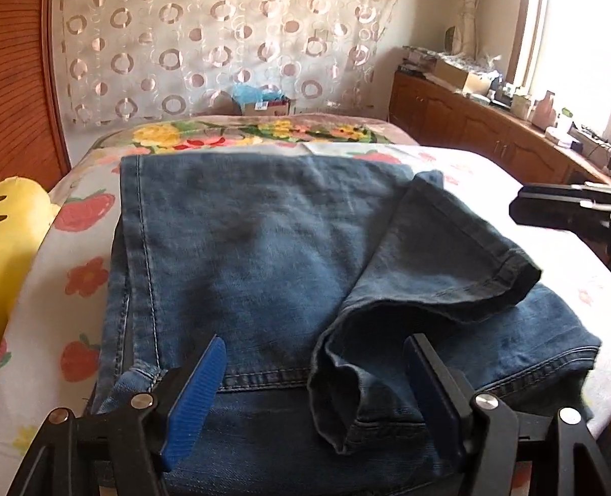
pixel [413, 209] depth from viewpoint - 8.9 inches
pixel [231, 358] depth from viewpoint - 5.3 inches
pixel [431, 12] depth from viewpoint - 66.3 inches
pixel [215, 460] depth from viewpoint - 3.7 inches
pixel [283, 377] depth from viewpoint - 5.0 inches
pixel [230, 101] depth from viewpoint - 72.5 inches
